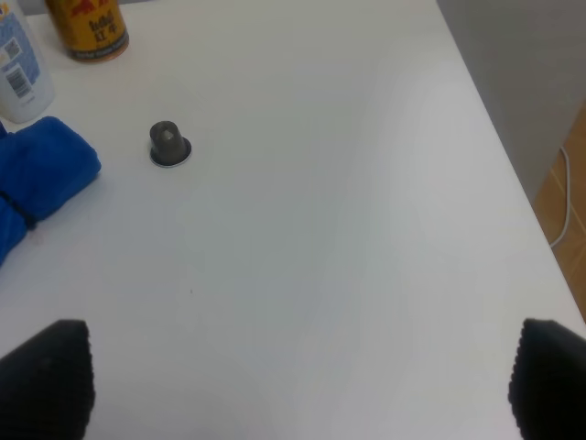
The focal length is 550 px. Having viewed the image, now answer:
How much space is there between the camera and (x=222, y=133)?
1.596ft

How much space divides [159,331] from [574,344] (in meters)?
0.31

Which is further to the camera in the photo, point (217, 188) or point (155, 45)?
point (155, 45)

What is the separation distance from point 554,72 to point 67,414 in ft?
3.13

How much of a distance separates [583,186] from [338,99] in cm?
110.5

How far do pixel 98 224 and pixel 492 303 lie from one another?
0.30m

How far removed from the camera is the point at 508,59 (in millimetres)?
851

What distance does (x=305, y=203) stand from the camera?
1.421ft

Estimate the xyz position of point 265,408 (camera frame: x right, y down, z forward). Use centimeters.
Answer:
(-1.5, 11.3, 33.9)

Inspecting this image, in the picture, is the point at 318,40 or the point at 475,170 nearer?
the point at 475,170

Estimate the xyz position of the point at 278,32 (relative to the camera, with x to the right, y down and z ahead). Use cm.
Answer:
(-1.2, -19.7, 57.2)

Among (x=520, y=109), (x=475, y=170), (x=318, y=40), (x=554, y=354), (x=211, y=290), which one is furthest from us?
(x=520, y=109)

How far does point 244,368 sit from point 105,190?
0.646ft

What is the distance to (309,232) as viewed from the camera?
417 millimetres

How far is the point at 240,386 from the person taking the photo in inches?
13.71

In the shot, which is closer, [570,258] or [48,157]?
[48,157]

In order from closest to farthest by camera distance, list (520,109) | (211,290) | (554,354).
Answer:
(554,354) < (211,290) < (520,109)

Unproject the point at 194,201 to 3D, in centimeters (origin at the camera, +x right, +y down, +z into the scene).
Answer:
(-7.7, -1.8, 44.2)

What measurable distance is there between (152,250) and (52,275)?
2.87 inches

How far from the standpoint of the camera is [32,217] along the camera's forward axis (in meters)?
0.43

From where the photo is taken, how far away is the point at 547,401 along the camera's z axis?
10.0 cm

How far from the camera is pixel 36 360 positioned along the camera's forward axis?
93mm

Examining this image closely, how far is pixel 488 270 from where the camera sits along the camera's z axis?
1.273 ft
